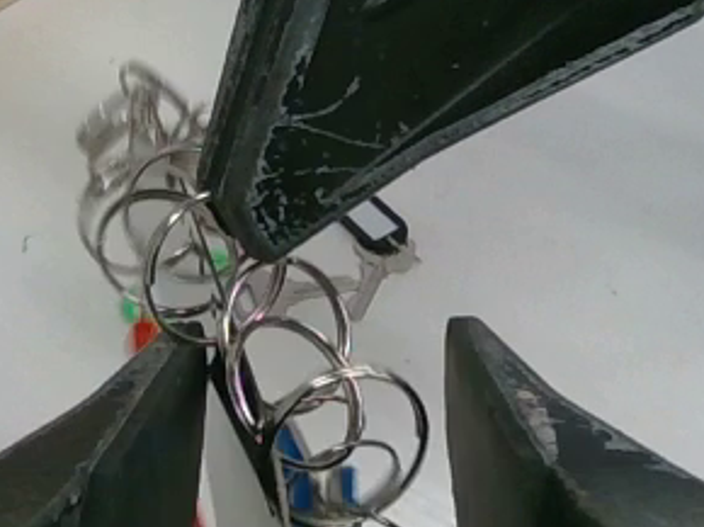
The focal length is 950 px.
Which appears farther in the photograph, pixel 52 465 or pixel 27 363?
pixel 27 363

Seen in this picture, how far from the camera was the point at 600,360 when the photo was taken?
381 mm

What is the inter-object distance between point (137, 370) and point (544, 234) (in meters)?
0.328

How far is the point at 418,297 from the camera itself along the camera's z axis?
15.10 inches

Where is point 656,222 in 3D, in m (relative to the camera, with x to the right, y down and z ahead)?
(0.144, -0.020, 0.450)

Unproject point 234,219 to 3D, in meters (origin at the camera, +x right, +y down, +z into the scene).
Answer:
(-0.016, -0.006, 0.126)

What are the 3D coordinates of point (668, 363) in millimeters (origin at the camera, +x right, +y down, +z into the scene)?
(128, 40, 388)

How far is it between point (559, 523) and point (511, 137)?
0.408 metres

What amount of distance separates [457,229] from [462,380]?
294 millimetres

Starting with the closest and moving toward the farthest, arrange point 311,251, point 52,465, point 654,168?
point 52,465
point 311,251
point 654,168

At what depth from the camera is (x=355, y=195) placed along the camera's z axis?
133mm

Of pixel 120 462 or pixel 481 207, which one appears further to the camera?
pixel 481 207

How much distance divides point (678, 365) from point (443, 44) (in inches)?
11.52

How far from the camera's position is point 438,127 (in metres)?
0.135

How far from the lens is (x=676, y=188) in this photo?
0.472 metres

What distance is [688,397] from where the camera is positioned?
1.237 ft

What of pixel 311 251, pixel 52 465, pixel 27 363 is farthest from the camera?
pixel 311 251

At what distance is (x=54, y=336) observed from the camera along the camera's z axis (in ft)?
1.090

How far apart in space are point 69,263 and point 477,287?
0.534ft

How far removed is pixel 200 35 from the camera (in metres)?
0.475

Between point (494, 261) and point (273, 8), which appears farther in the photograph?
point (494, 261)

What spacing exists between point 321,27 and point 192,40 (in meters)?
0.367

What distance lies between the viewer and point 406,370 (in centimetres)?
35.6
